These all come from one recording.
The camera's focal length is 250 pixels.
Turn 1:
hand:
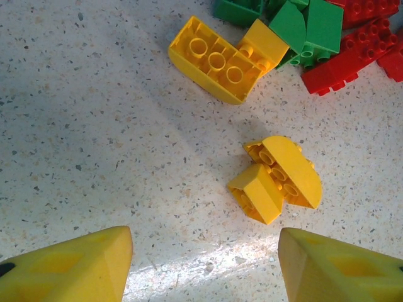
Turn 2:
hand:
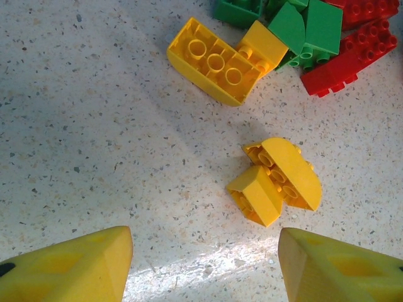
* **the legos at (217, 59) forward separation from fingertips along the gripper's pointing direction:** 11.7 cm
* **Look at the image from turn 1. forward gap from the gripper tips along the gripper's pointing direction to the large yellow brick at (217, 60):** 11.8 cm
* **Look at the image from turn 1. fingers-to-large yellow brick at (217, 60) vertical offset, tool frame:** Up 5.1 cm
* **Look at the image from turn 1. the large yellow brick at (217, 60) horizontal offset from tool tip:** Right 0.8 cm
